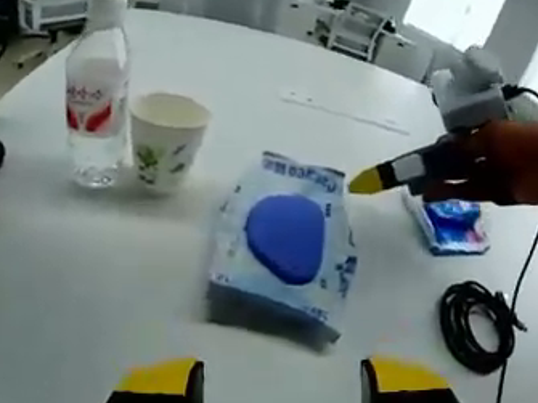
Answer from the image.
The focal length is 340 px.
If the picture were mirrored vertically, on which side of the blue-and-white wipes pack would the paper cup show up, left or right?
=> left
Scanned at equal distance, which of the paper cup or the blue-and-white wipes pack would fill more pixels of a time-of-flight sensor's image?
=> the blue-and-white wipes pack
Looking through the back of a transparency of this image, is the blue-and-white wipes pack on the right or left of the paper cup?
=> left
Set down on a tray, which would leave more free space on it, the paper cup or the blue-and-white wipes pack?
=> the paper cup
